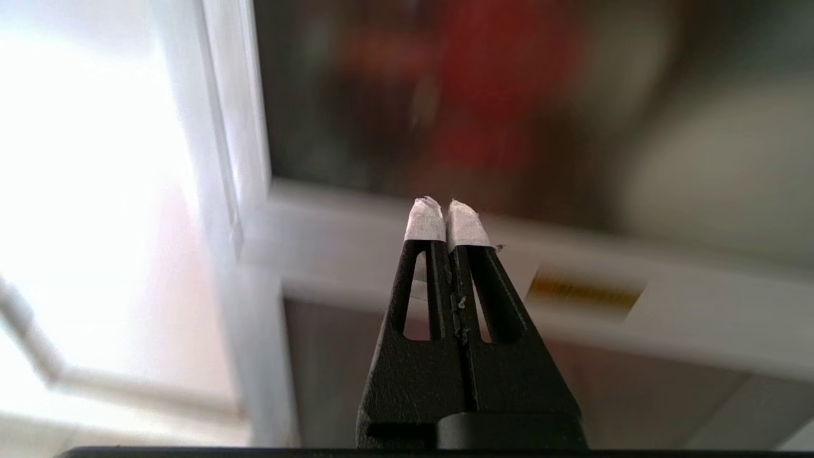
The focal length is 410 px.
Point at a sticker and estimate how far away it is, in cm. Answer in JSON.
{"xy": [558, 288], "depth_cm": 37.3}
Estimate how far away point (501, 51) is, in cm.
26.8
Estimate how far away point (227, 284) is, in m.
0.410
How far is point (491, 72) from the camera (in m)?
0.276
